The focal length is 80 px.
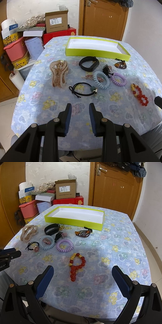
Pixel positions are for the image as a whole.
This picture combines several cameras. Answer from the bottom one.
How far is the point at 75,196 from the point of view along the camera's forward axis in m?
0.828

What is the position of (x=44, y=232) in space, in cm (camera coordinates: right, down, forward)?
(-15.1, -4.3, 28.9)

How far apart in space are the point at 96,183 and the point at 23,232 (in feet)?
3.403

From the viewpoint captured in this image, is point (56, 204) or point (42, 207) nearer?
point (56, 204)

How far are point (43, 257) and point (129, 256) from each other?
0.267 m

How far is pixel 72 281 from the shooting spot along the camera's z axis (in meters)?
0.160

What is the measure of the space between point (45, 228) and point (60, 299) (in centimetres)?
26.2

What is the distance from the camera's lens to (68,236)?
273 mm

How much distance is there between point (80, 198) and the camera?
845 millimetres

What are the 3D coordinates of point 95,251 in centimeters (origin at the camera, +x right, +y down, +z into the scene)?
(4.3, 2.7, 22.4)

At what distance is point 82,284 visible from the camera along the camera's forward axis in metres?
0.156

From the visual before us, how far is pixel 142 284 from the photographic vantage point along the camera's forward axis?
0.138 meters

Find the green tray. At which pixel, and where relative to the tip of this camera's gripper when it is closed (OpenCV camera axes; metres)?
(75, 220), offset (-0.027, -0.132, 0.174)

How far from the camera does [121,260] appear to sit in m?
0.201

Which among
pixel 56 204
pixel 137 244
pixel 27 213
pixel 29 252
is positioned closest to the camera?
pixel 29 252

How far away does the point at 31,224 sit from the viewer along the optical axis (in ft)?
1.142

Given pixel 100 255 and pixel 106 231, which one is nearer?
pixel 100 255

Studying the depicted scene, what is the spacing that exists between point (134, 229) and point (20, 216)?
1.162 m

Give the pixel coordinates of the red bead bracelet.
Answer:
[77, 266]
